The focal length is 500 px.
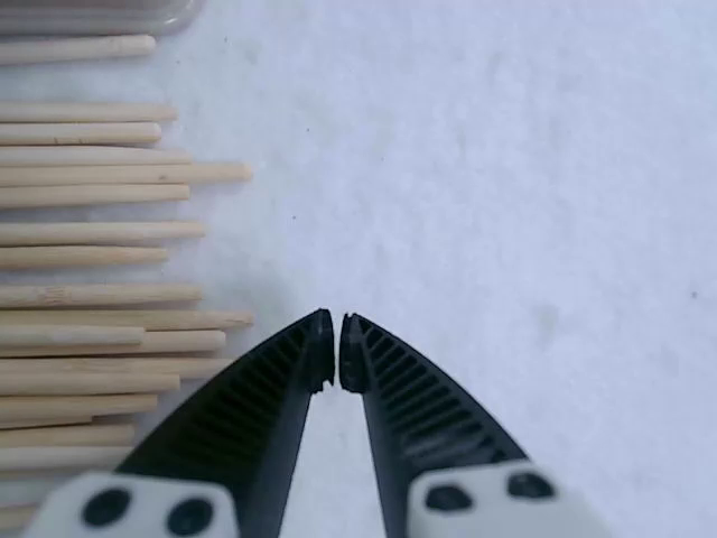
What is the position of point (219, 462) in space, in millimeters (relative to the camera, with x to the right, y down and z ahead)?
(-25, 32, 84)

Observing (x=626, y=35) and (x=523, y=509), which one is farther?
(x=626, y=35)

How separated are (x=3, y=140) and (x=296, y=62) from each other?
0.290 feet

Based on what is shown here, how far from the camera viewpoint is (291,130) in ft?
0.541

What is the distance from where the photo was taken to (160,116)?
15.3cm

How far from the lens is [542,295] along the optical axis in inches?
6.74

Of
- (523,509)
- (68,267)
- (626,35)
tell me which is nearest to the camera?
(523,509)

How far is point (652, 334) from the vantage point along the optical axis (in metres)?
0.179

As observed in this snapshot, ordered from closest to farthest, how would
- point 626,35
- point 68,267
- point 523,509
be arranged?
1. point 523,509
2. point 68,267
3. point 626,35

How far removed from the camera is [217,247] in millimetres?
152

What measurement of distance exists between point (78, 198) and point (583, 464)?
0.174 metres

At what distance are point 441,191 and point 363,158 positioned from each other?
0.029m

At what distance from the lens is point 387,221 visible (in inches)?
6.58

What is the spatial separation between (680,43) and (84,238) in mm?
232

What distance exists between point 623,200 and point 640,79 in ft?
0.170

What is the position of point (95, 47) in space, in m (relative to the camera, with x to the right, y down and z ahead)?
(-0.081, -0.066, 0.150)

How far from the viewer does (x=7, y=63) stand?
14.5 cm

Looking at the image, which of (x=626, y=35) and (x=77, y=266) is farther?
(x=626, y=35)

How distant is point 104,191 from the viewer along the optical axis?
14.3 cm

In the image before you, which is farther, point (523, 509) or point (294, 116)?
point (294, 116)

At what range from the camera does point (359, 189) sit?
167 mm

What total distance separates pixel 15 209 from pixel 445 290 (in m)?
0.128

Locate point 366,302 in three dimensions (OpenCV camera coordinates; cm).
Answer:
(-0.1, 1.0, 16.0)
